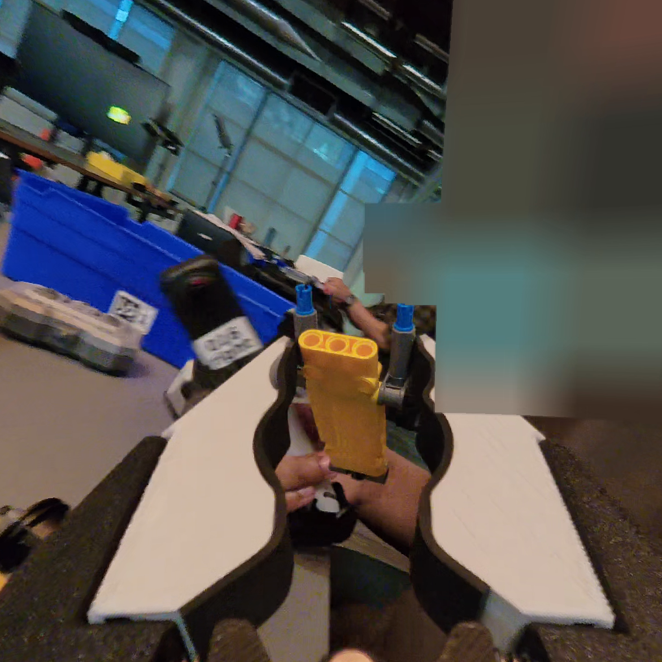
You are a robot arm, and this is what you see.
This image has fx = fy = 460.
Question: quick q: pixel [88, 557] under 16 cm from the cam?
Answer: yes

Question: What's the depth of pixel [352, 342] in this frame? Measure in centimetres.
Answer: Around 13.4 cm.

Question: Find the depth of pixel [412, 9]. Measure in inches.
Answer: About 163.1 in from the camera.

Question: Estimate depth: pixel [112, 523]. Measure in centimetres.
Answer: It's 7.4 cm away.

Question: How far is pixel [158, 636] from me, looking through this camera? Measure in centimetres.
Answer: The depth is 5.6 cm.

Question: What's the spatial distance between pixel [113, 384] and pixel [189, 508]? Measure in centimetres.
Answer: Approximately 33.8 cm.

